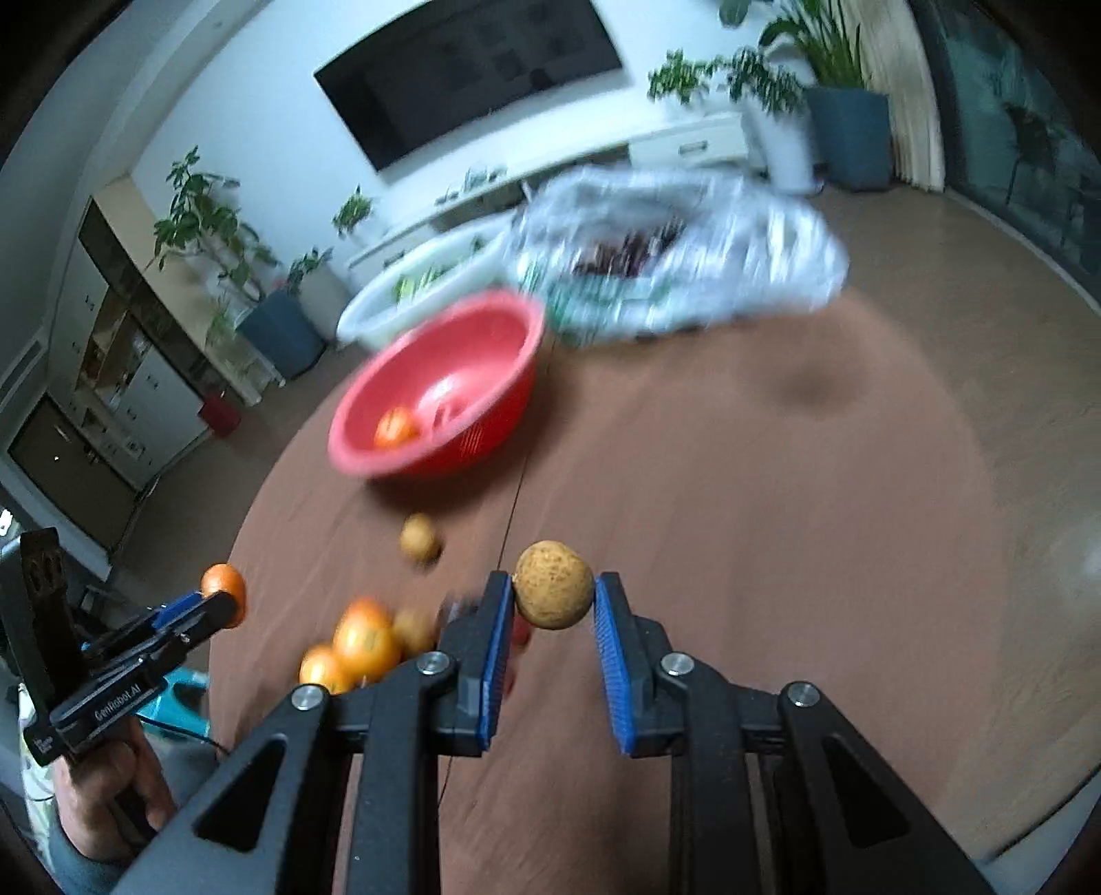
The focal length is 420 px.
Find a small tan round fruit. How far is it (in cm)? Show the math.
Pixel: (554, 584)
Edges: (553, 540), (553, 630)
Span in pixels = 630 - 540 = 90 px
Real span ≈ 2.6 cm
Depth = focal length * real span / span in pixels = 420 * 2.6 / 90 = 12.1 cm
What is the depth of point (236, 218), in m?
1.509
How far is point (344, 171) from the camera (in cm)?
158.7
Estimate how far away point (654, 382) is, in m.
0.280
